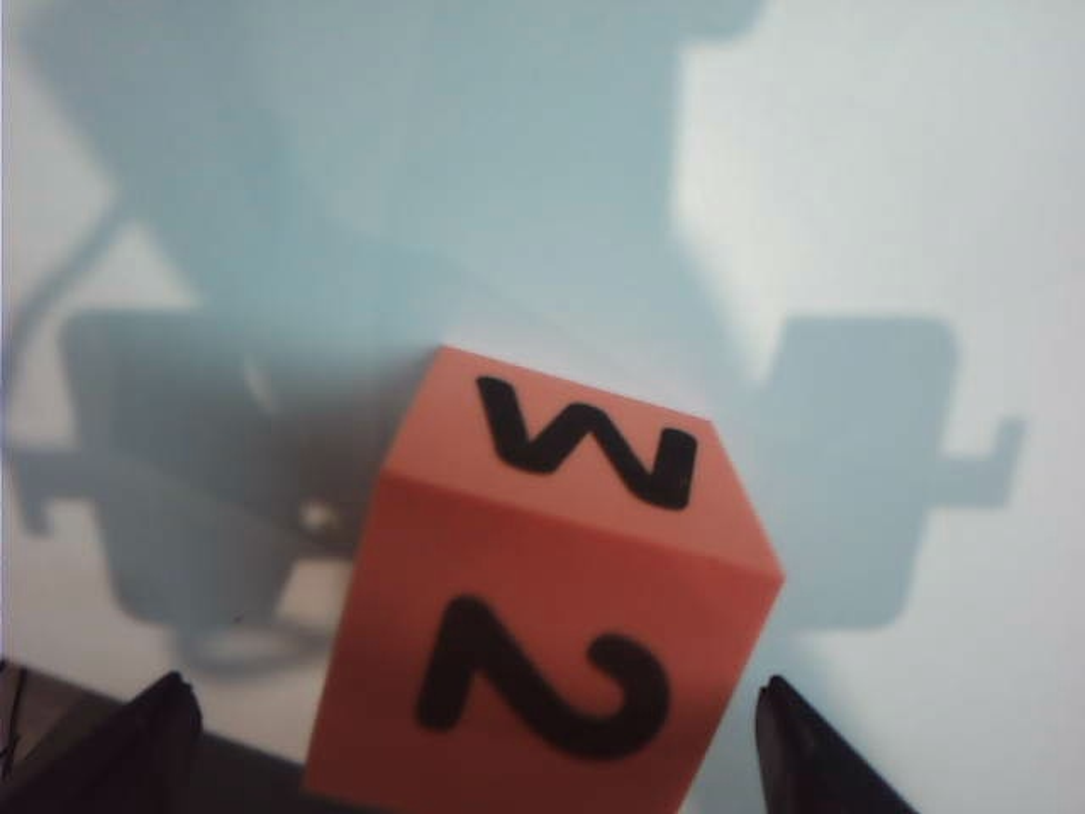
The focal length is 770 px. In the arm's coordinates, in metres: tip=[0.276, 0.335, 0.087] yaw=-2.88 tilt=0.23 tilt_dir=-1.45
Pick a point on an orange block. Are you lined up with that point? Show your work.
Orange block: at (567, 584)
Where the gripper would land: (483, 671)
Gap right in the picture ≈ 0.010 m
Gap up in the picture ≈ 0.013 m
Picture right, in the arm's axes = (cos(yaw), sin(yaw)) = (cos(-2.88), sin(-2.88)) = (-0.966, -0.259)
Picture up, in the arm's axes = (-sin(yaw), cos(yaw)) = (0.259, -0.966)
Move = gap right × picture right + gap up × picture up = 0.010 × (-0.966, -0.259) + 0.013 × (0.259, -0.966) = (-0.006, -0.015) m
Goal = tip + move = (0.276, 0.335) + (-0.006, -0.015) = (0.270, 0.320) m
Distance to move = √((-0.006)² + (-0.015)²) = 0.016 m
Lined up (within 0.02 m)? 0.016 < 0.02, so yes
